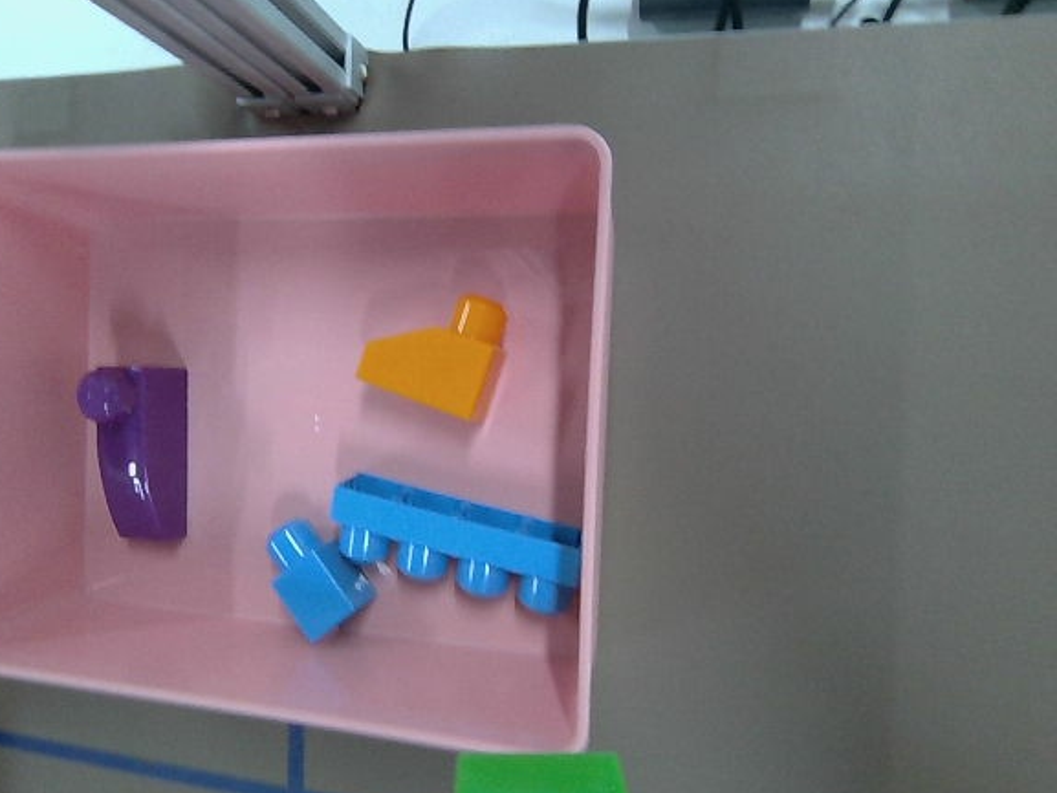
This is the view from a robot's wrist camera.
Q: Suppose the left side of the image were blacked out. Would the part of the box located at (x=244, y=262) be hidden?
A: Yes.
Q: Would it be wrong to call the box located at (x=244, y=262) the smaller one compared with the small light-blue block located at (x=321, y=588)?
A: Yes.
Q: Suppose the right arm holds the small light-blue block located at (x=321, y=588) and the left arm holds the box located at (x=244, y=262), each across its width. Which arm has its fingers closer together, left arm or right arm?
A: Right arm.
